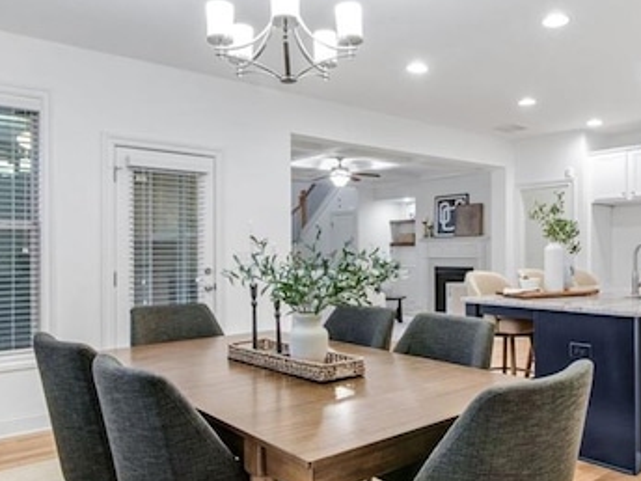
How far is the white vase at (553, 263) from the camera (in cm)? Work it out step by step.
Opposite edges: (556, 242), (554, 291)
True size: about 32.6 cm
Size in pixels = sqrt((556 - 554)^2 + (291 - 242)^2) = 49 px
Focal length: about 590 px
Distance from the camera = focal length * true size / size in pixels = 590 * 32.6 / 49 = 392.5 cm
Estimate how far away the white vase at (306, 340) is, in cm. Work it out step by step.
Opposite edges: (308, 312), (308, 362)
True size: about 17.8 cm
Size in pixels = 362 - 312 = 50 px
Distance from the camera = focal length * true size / size in pixels = 590 * 17.8 / 50 = 210.0 cm
